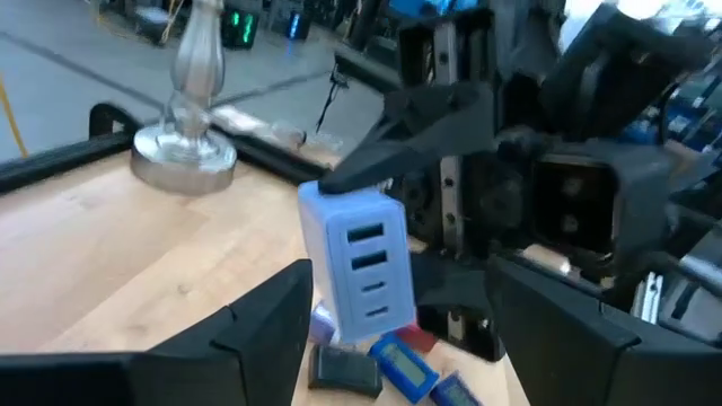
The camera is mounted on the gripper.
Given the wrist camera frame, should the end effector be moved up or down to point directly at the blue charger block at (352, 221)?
up
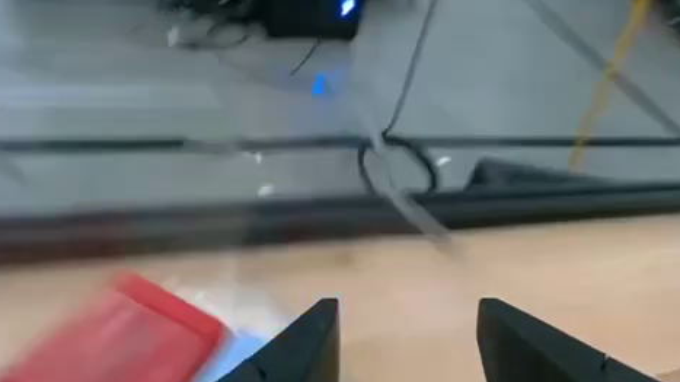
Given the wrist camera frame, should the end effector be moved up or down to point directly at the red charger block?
down
